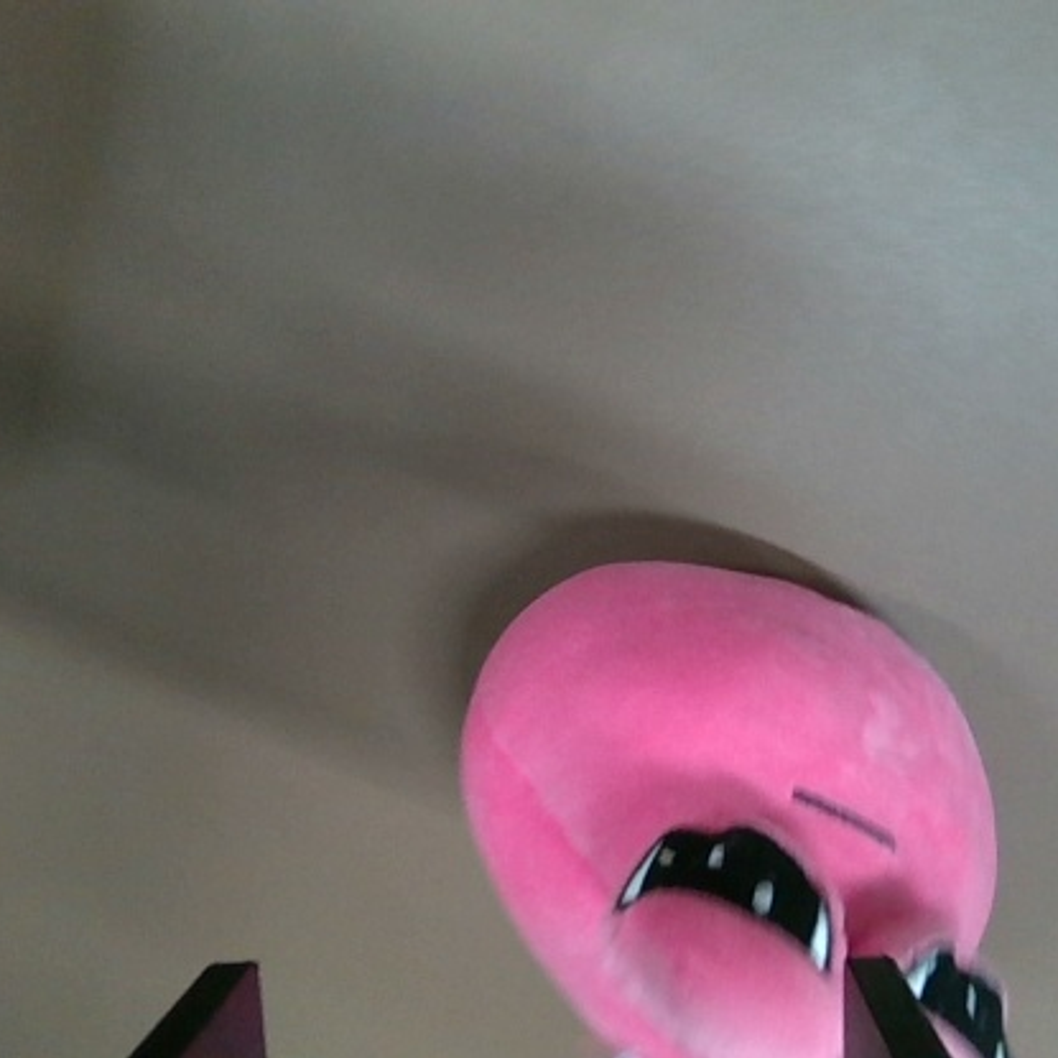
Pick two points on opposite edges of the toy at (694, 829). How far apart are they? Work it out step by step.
True size ~ 15.6 cm
Edge pixels: (478, 840), (990, 814)
Apparent size = sqrt((990 - 478)**2 + (840 - 814)**2) = 513 px
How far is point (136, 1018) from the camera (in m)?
0.485
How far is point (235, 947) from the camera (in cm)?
45.8
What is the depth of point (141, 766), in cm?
42.1
